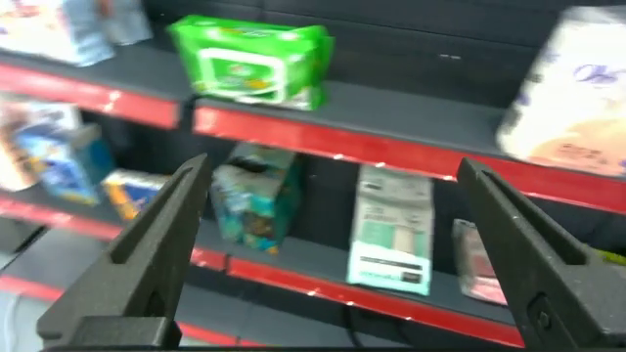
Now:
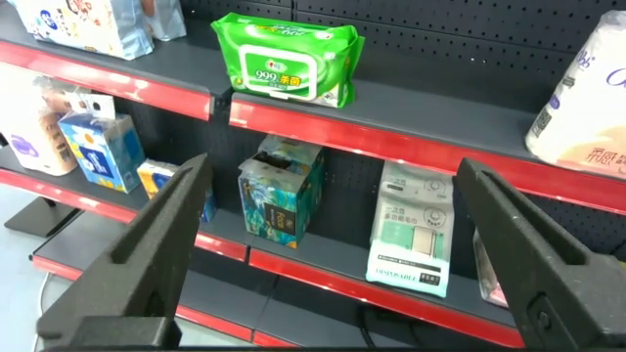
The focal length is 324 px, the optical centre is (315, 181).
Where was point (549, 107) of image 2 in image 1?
[519, 104]
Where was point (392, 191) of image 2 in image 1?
[371, 190]
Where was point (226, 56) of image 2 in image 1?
[185, 61]
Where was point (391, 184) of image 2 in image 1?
[370, 183]
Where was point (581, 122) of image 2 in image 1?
[550, 118]
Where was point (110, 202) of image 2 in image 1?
[80, 216]
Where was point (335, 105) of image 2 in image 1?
[305, 108]
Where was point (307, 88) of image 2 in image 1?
[275, 92]
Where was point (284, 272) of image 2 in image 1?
[265, 279]
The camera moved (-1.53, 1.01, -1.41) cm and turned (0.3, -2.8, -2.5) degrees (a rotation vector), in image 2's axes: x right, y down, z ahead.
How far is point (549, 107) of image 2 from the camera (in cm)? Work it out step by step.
In image 1: (519, 104)
Lens distortion: small
Without the rotation = (519, 104) rotated by (-0.3, 2.8, 2.5) degrees = (545, 113)
Parallax in y = 113 − 107 = 6 px, too small to triangulate
Estimated depth ≈ 40.7 cm
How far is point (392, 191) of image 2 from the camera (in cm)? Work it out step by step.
In image 1: (371, 190)
Lens distortion: small
Without the rotation = (371, 190) rotated by (-0.3, 2.8, 2.5) degrees = (387, 195)
Parallax in x = 387 − 392 = -5 px, too small to triangulate
Estimated depth ≈ 74.5 cm
